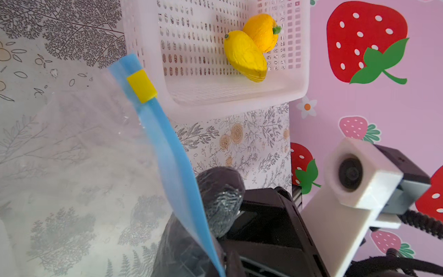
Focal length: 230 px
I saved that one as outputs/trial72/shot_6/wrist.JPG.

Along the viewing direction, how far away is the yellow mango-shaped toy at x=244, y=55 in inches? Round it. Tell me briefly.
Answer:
It's about 15 inches away.
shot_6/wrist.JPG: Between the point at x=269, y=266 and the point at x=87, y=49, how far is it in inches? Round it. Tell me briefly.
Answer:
Roughly 10 inches.
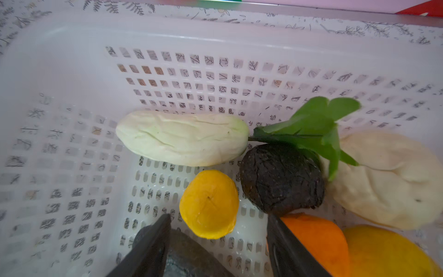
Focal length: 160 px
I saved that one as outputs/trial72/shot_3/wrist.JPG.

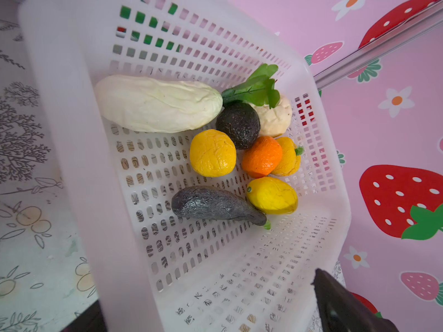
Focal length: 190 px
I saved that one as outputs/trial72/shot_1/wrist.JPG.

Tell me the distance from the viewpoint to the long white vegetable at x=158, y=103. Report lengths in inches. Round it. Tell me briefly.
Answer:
About 7 inches from the camera.
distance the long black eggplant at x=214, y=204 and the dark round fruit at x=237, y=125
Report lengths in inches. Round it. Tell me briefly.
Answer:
~4 inches
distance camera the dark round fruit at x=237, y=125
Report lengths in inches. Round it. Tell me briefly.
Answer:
It's roughly 9 inches from the lens.
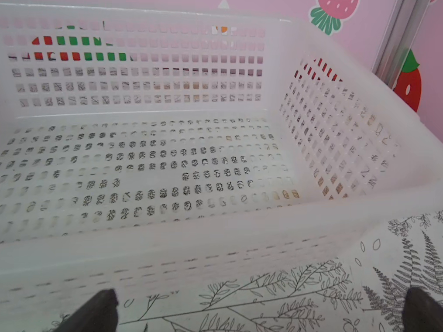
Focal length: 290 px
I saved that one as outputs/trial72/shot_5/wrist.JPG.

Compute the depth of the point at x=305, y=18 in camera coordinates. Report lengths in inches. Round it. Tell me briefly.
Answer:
Close to 16 inches.
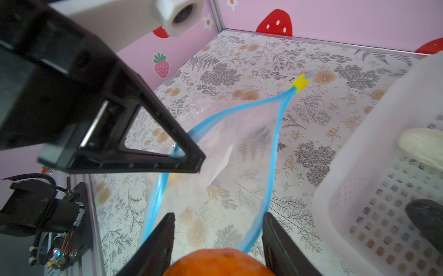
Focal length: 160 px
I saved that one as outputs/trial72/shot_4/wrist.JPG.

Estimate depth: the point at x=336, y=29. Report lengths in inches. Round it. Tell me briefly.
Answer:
It's roughly 16 inches from the lens.
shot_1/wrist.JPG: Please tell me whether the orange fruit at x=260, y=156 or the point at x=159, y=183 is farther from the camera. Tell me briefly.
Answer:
The orange fruit at x=260, y=156 is deeper.
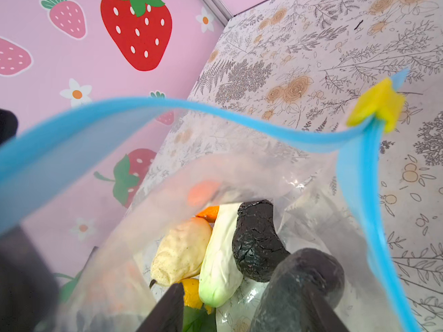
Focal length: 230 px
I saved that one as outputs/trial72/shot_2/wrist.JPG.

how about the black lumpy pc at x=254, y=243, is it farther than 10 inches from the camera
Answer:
No.
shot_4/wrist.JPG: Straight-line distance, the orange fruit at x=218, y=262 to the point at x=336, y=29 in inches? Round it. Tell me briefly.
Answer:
Around 22 inches.
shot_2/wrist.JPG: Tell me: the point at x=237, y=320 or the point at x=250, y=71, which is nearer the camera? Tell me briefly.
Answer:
The point at x=237, y=320 is nearer the lens.
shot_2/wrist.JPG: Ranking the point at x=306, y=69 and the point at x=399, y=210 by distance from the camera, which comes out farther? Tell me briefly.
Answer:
Looks like the point at x=306, y=69.
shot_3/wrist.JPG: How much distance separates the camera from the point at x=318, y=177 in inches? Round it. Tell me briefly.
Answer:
Approximately 5 inches.
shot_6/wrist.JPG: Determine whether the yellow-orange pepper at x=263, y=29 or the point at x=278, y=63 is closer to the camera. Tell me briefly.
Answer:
The yellow-orange pepper at x=263, y=29 is in front.
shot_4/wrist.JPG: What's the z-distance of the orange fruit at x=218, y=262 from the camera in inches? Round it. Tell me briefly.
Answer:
Estimated at 3 inches.
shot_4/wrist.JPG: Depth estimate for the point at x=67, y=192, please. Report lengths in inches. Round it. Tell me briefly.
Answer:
I'd estimate 17 inches.
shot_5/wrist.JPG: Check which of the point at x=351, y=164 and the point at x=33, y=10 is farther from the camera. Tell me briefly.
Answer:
It's the point at x=33, y=10.
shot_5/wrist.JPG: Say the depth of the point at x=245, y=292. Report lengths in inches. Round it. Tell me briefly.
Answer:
8 inches.
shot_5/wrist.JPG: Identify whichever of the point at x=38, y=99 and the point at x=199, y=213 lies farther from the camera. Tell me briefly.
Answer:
The point at x=38, y=99, by depth.
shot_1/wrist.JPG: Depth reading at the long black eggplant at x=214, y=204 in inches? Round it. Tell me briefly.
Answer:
It's 8 inches away.
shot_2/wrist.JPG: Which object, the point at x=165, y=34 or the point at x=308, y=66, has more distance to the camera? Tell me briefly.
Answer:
I think the point at x=165, y=34.
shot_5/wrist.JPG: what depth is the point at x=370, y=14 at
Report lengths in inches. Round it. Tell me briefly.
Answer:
Close to 16 inches.
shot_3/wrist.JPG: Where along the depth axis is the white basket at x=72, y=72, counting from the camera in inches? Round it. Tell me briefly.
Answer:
It's 4 inches away.
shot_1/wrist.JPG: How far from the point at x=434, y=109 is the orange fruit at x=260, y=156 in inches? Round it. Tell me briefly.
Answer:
Best guess: 17 inches.
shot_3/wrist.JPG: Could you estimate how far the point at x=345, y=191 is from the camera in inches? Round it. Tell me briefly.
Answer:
Around 5 inches.
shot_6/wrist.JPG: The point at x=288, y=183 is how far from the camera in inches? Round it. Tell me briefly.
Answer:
Depth: 26 inches.
